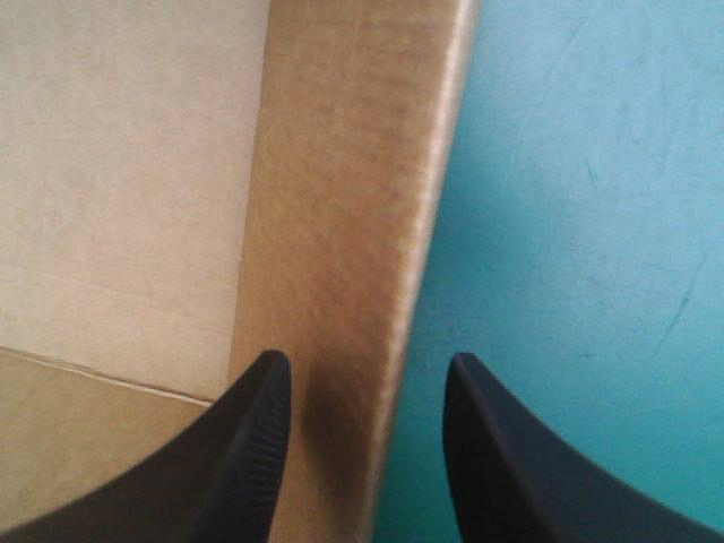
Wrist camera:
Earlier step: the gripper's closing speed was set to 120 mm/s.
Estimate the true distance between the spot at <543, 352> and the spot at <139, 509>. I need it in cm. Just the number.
16.2
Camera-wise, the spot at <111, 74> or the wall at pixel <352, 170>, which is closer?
wall at pixel <352, 170>
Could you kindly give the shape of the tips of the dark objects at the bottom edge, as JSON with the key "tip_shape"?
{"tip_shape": "rounded"}
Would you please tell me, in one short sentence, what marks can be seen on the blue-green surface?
It has a few thin, dark scratch-like lines.
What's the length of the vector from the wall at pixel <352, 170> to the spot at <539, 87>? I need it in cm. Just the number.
9.3
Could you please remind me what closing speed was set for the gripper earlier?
The closing speed was set to 120 mm/s.
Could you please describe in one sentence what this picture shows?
A close-up view shows part of an empty-looking brown cardboard box next to a teal surface, with two dark, blurry gripper fingers at the bottom.
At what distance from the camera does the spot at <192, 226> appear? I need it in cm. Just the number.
20.8
